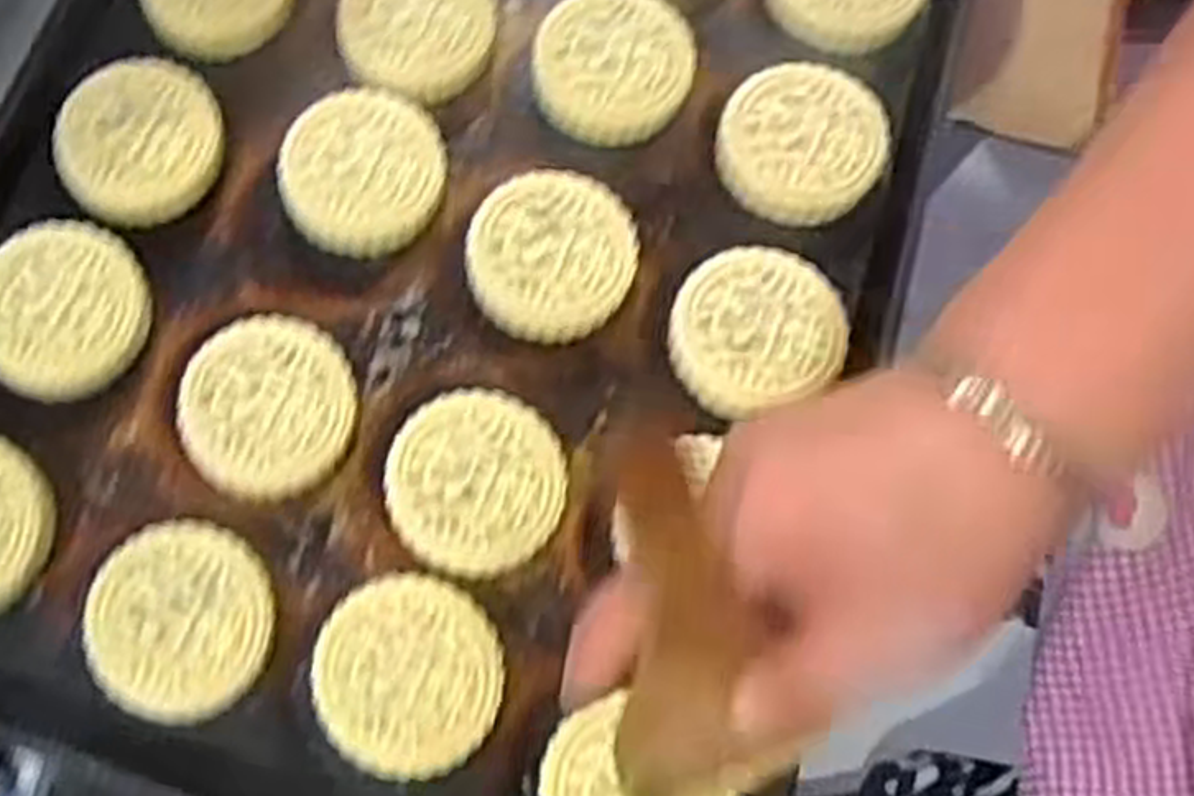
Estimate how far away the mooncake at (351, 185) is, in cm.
56.9
